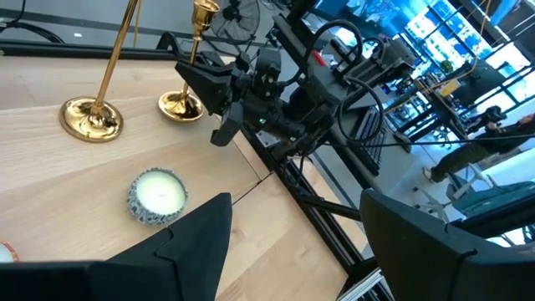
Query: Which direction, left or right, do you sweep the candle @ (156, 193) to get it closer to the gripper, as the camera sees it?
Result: Right
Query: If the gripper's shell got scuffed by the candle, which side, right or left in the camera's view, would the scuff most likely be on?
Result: Left
